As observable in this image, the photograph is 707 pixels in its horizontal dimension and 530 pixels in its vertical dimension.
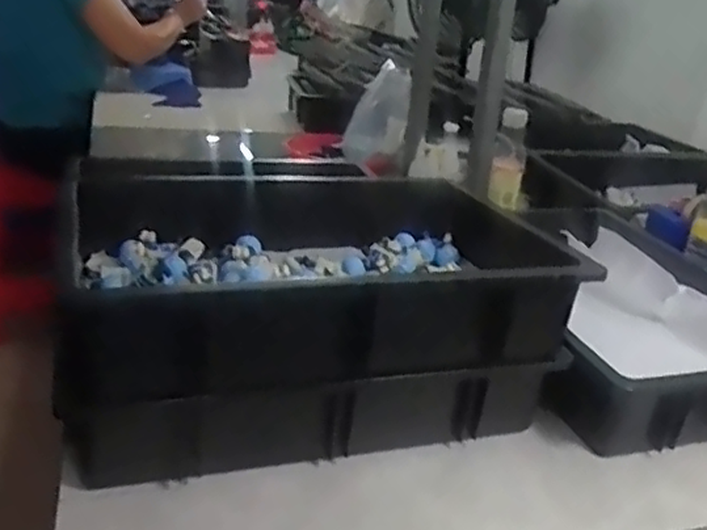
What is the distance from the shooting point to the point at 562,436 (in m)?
0.71

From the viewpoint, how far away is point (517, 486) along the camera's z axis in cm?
63.7

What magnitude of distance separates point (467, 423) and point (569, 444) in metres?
0.11

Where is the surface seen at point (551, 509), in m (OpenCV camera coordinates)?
(0.171, 0.211, 0.629)

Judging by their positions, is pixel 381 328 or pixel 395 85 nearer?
pixel 381 328

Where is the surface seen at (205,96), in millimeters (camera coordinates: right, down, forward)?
(-415, -472, 2058)

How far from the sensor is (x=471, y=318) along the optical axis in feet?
1.99

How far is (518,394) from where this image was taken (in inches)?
26.75

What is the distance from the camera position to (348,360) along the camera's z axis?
58.8 cm

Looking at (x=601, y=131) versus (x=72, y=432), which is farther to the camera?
(x=601, y=131)

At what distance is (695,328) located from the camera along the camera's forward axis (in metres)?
0.90

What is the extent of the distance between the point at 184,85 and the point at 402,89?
1007mm

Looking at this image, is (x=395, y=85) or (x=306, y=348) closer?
(x=306, y=348)

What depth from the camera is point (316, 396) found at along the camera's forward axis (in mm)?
600

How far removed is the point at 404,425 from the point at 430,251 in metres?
0.25

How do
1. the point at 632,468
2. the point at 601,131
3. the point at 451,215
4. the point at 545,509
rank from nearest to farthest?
the point at 545,509
the point at 632,468
the point at 451,215
the point at 601,131

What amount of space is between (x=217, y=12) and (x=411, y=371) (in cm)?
242.1

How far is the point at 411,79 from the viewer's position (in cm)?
147.6

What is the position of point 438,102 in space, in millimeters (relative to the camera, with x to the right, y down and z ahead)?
(204, -388, 1750)

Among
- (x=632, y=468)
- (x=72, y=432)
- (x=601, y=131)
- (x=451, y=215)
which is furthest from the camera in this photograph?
(x=601, y=131)

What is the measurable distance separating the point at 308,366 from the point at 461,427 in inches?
6.89

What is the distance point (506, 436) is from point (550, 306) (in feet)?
0.48

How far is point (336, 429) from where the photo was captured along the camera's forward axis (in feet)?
2.06
